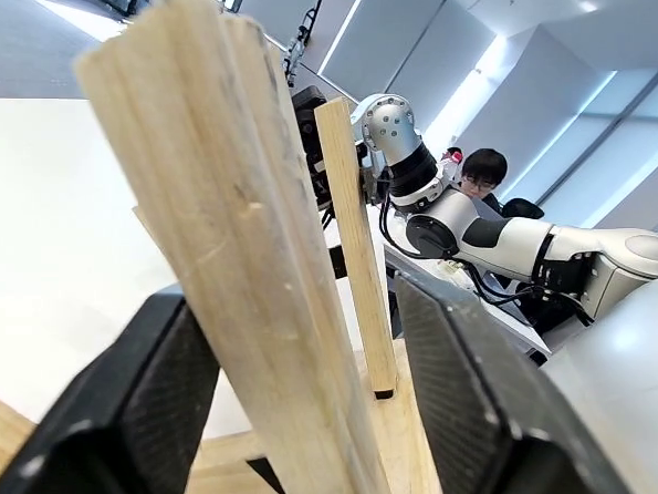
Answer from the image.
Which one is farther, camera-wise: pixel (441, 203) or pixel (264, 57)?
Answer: pixel (441, 203)
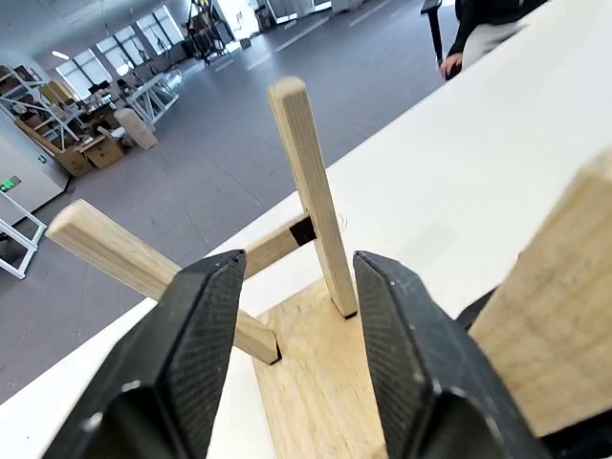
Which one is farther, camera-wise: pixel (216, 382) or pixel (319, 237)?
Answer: pixel (319, 237)
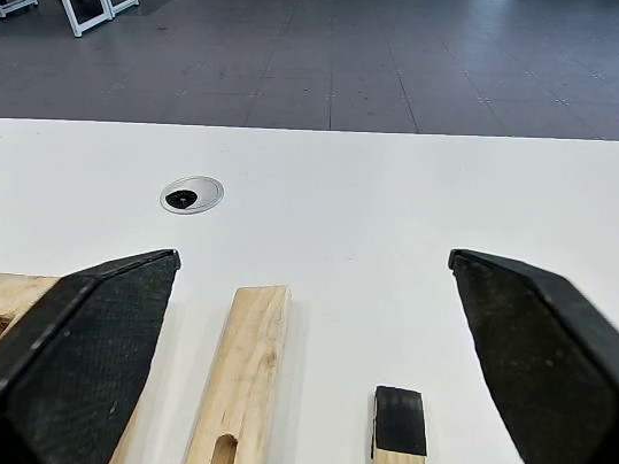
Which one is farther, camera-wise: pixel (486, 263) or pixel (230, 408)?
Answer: pixel (230, 408)
